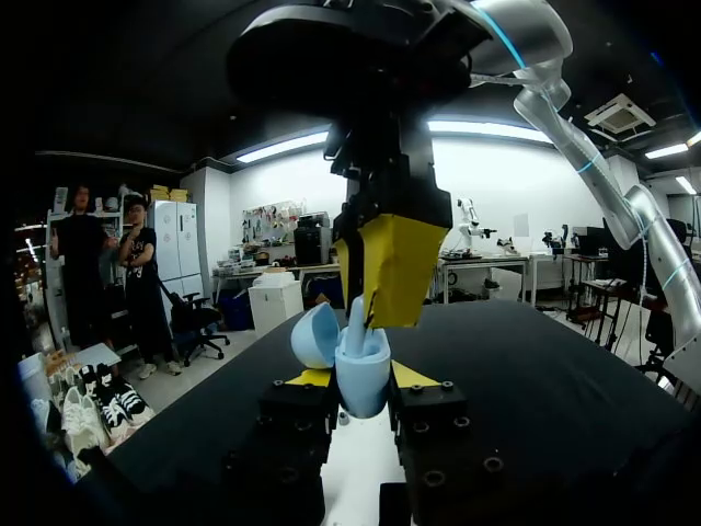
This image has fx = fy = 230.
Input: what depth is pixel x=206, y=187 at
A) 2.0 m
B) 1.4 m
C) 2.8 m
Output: C)
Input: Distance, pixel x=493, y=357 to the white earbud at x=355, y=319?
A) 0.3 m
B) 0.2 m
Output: A)
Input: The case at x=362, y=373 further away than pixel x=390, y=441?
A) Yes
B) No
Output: B)
